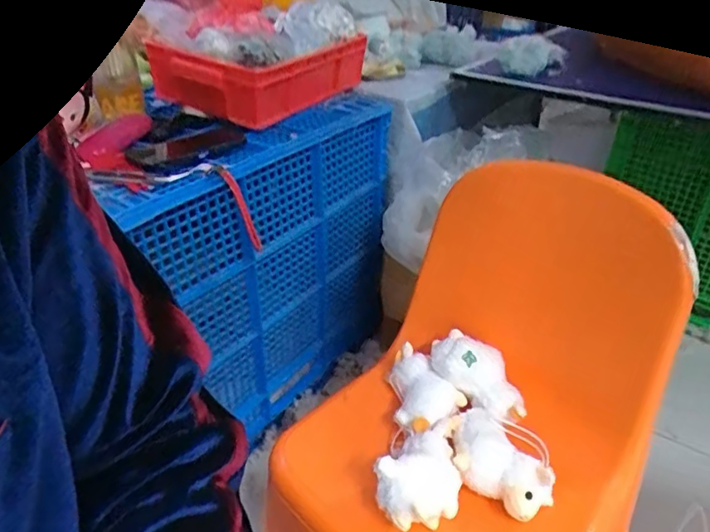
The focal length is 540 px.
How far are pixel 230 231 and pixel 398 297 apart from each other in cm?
37.8

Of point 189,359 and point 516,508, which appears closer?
point 189,359

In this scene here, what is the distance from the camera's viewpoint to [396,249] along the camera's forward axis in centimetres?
98.2

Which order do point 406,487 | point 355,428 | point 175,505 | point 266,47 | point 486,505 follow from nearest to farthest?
point 175,505 < point 406,487 < point 486,505 < point 355,428 < point 266,47

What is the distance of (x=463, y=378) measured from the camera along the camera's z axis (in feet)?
2.073

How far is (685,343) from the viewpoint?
48.80 inches

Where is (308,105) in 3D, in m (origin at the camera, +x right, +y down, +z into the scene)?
(-0.081, -0.278, 0.937)

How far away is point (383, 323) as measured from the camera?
3.616 ft

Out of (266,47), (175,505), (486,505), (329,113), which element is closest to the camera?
(175,505)

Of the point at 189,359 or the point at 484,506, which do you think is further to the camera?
the point at 484,506

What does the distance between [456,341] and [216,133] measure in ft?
1.643

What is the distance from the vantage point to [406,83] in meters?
1.054

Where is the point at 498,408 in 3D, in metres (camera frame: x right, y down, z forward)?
(0.164, 0.164, 0.620)

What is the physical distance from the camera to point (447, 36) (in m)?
1.144

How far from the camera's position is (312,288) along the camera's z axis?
0.995m

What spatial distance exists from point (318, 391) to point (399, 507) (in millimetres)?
602

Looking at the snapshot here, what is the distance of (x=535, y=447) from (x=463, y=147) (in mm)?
589

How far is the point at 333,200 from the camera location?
0.923 metres

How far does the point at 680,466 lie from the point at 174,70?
1.090 m

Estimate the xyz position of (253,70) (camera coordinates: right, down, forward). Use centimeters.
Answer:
(-15.3, -29.4, 81.4)

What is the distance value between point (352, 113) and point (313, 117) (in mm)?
80

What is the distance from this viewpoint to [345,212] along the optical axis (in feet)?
3.148

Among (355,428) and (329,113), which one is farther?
(329,113)
